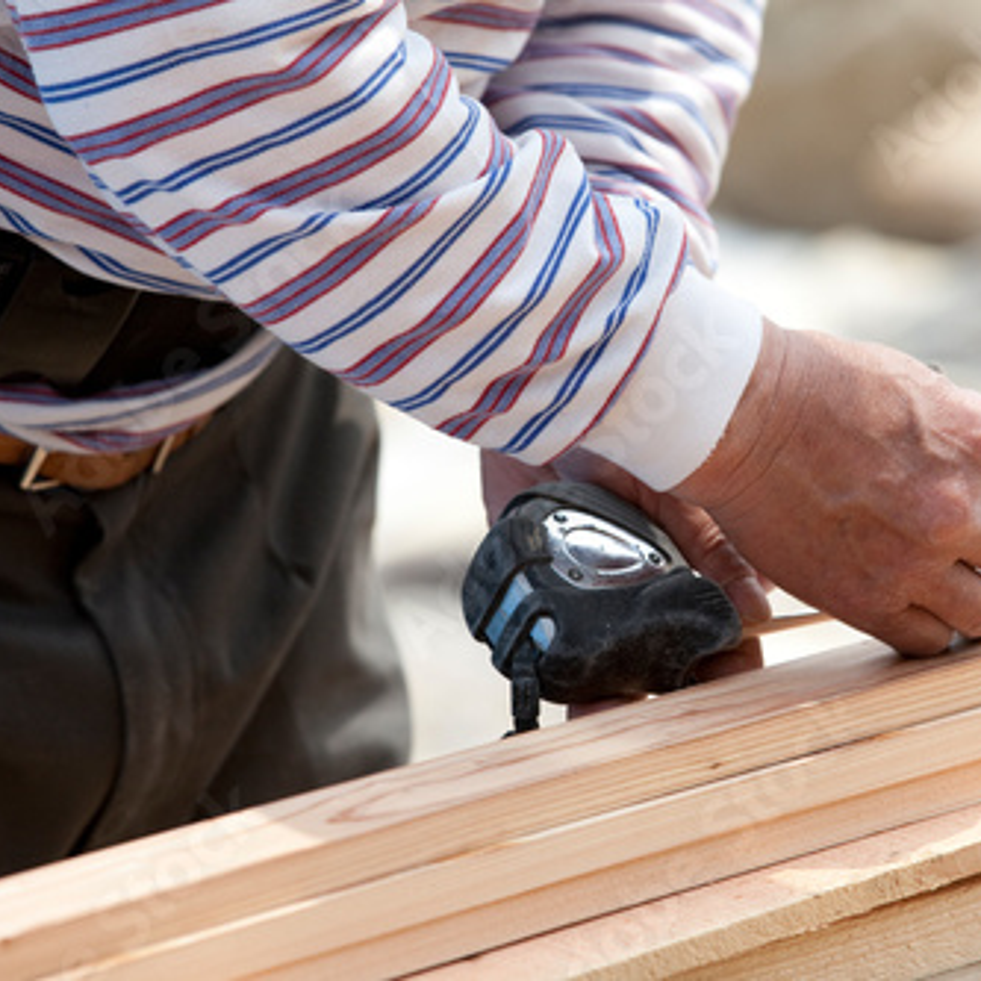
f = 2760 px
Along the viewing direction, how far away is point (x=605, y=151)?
38.5 inches
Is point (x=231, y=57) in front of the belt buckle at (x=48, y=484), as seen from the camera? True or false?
true
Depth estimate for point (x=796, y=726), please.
34.0 inches
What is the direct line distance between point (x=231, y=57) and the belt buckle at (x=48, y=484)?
9.7 inches
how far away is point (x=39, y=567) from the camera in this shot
38.8 inches
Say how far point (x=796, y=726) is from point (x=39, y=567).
11.5 inches
